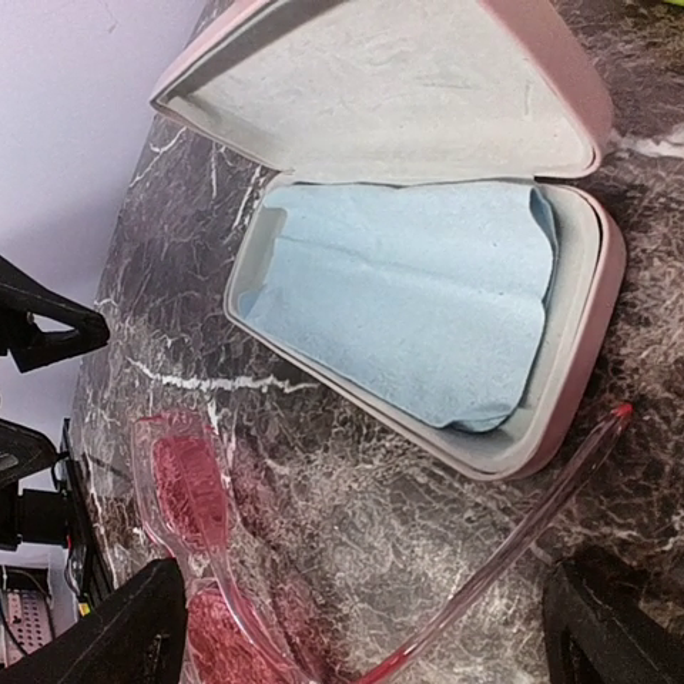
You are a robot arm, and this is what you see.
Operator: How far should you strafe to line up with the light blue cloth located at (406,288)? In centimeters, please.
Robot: right 1.3
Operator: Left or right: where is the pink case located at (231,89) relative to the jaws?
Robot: left
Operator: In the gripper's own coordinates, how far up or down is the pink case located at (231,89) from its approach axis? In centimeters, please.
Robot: up 10.2
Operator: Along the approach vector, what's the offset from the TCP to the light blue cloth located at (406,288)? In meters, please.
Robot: 0.076
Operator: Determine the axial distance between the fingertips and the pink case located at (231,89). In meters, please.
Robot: 0.113
